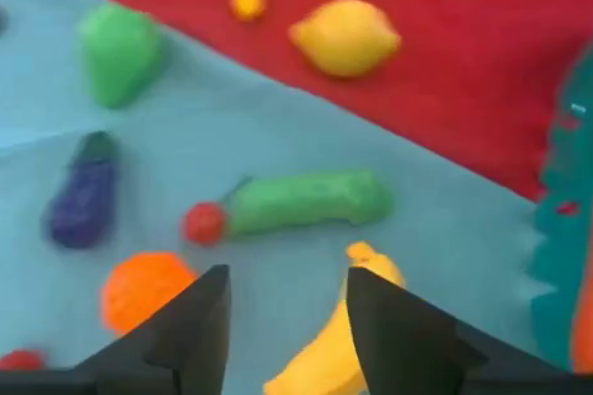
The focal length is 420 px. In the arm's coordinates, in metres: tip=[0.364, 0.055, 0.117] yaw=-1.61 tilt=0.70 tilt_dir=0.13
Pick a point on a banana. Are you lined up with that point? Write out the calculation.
Banana: pixel (326, 349)
Going straight down, the gripper lands at: (307, 329)
Offset right in the image ~ 0.009 m
Offset up in the image ~ -0.012 m
Image right, in the arm's axes = (cos(yaw), sin(yaw)) = (cos(-1.61), sin(-1.61)) = (-0.039, -0.999)
Image up, in the arm's axes = (-sin(yaw), cos(yaw)) = (0.999, -0.039)
Move = offset right * image right + offset up * image up = 0.009 * (-0.039, -0.999) + (-0.012) * (0.999, -0.039) = (-0.012, -0.009) m
Target = tip + move = (0.364, 0.055) + (-0.012, -0.009) = (0.352, 0.046) m
Distance to move = sqrt((-0.012)**2 + (-0.009)**2) = 0.015 m
Lined up (within 0.02 m)? 0.015 < 0.02, so yes
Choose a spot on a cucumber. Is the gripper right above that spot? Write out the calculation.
Cucumber: pixel (304, 201)
Going straight down, the gripper lands at: (307, 329)
Offset right in the image ~ 0.000 m
Offset up in the image ~ 0.064 m
Image right, in the arm's axes = (cos(yaw), sin(yaw)) = (cos(-1.61), sin(-1.61)) = (-0.039, -0.999)
Image up, in the arm's axes = (-sin(yaw), cos(yaw)) = (0.999, -0.039)
Move = offset right * image right + offset up * image up = 0.000 * (-0.039, -0.999) + 0.064 * (0.999, -0.039) = (0.064, -0.002) m
Target = tip + move = (0.364, 0.055) + (0.064, -0.002) = (0.428, 0.053) m
Distance to move = sqrt(0.064**2 + (-0.002)**2) = 0.064 m
Lined up (within 0.02 m)? 0.064 >= 0.02, so no
